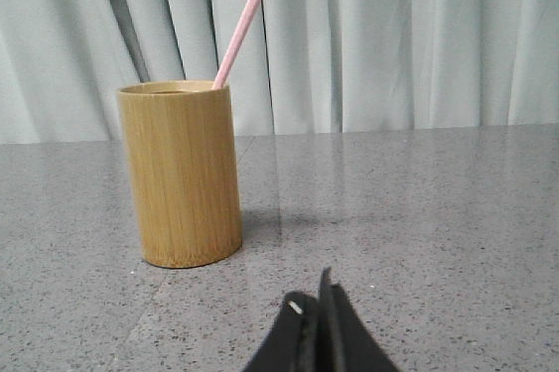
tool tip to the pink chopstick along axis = 26.1 cm
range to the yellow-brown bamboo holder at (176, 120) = 33.1 cm
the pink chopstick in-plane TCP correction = left by 4.2 cm, up by 7.4 cm
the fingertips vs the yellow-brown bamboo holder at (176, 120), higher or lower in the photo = lower
